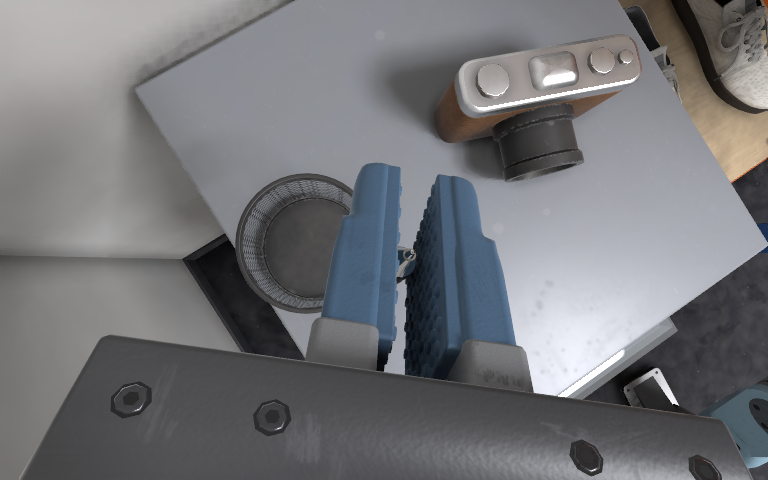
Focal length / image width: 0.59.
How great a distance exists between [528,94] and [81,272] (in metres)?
0.657

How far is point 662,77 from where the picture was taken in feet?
1.321

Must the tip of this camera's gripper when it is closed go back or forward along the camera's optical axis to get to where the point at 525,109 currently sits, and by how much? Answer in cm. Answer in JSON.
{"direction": "forward", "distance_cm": 18.6}

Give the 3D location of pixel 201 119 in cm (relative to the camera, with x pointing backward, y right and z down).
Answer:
(-36.1, -14.3, -9.4)

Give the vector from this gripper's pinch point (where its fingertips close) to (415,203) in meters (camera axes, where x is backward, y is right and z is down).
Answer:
(-0.244, 0.020, -0.025)

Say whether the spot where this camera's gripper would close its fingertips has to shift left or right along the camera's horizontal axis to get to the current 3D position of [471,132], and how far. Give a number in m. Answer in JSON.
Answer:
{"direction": "right", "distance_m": 0.061}

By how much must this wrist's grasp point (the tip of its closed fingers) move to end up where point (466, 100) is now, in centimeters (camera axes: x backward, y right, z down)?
(-16.8, 4.8, -8.5)

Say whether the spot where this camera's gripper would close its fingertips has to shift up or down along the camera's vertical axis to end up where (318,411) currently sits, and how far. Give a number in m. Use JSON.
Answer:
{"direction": "down", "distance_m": 0.028}

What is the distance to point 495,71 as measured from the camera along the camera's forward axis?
11.65 inches

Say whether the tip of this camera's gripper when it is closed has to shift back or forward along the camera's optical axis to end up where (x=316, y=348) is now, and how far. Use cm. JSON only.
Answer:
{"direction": "back", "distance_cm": 5.7}

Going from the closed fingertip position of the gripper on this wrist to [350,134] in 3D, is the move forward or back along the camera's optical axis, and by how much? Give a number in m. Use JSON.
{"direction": "forward", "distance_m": 0.241}

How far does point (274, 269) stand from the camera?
0.358 m

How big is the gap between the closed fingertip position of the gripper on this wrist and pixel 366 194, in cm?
2.7

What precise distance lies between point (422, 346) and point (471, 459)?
0.040 metres

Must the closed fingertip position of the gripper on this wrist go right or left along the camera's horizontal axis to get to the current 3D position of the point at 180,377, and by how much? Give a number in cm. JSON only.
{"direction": "left", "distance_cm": 3.3}

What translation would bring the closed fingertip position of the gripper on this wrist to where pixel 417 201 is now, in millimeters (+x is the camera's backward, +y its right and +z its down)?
(-244, 21, -26)

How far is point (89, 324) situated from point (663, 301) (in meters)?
0.663

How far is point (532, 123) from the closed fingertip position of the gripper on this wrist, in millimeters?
229

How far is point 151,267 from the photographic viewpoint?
3.020ft

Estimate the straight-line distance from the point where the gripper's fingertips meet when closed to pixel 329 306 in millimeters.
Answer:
54
